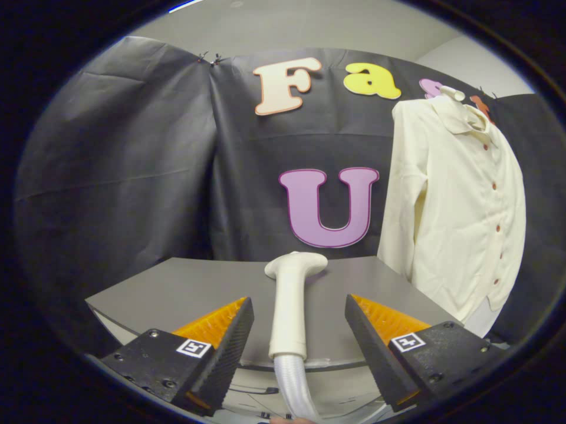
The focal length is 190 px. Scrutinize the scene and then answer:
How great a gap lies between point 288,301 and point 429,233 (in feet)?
0.769

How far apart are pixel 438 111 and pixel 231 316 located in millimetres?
476

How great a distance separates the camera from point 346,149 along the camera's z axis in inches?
21.92

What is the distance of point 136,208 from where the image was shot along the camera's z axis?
15.06 inches

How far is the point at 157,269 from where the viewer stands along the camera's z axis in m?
0.350

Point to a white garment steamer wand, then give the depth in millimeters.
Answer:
(291, 300), 172 millimeters

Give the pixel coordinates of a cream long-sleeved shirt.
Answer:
[456, 206]

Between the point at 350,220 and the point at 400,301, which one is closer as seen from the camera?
the point at 400,301

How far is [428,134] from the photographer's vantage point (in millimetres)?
237

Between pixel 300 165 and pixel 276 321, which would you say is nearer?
pixel 276 321

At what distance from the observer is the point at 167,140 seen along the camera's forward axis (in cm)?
45.2

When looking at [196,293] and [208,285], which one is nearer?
[196,293]

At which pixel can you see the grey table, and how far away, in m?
[184, 288], 0.267 m

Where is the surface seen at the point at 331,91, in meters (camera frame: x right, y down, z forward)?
(0.158, -0.501, 0.550)

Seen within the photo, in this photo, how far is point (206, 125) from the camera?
1.791 ft

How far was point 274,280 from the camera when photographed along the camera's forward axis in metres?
0.309

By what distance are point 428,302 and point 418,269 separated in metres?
0.081

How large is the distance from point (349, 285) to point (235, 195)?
479mm

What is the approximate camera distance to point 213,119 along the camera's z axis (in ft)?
1.858

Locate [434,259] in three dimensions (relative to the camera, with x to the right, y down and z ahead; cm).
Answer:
(23.1, 8.2, 22.2)
